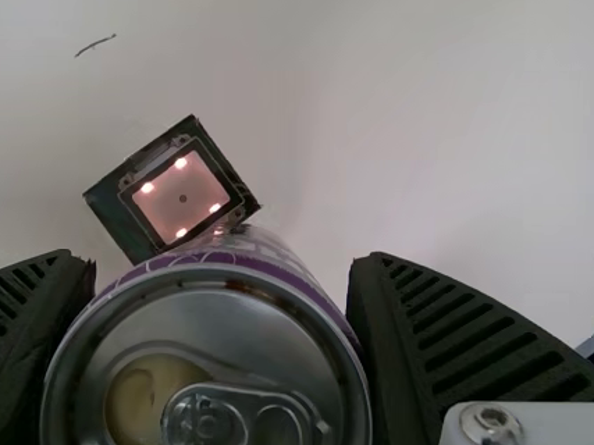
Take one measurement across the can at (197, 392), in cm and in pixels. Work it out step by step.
Actual size ≈ 5.4 cm
Endpoints: (45, 392), (366, 392)
Size in the image = 366 − 45 = 321 px
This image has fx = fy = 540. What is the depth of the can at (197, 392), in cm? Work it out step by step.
Depth = focal length × actual size ÷ size in the image = 540 × 5.4 ÷ 321 = 9.1 cm
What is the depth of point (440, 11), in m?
0.276
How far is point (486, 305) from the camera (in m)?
0.096
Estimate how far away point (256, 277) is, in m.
0.094
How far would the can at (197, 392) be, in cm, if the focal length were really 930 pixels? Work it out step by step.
Depth = focal length × actual size ÷ size in the image = 930 × 5.4 ÷ 321 = 15.6 cm
